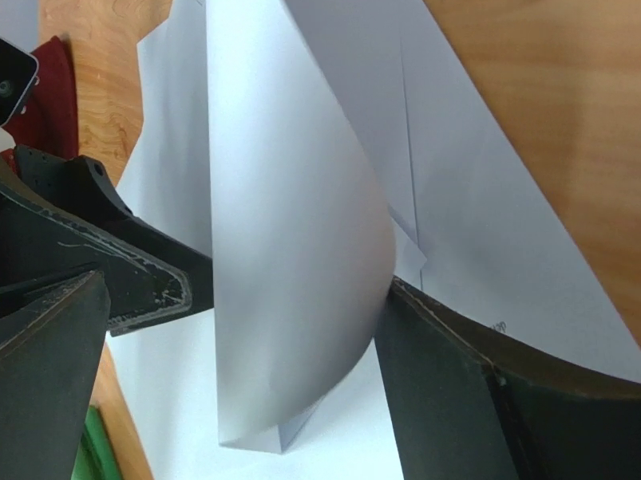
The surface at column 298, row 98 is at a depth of 14.0 centimeters.
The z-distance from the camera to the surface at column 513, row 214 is 14.4 centimeters.
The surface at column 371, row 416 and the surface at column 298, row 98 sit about 11.7 centimeters from each other.
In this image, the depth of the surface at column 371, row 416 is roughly 19.2 centimeters.
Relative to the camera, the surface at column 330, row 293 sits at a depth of 15.2 centimeters.
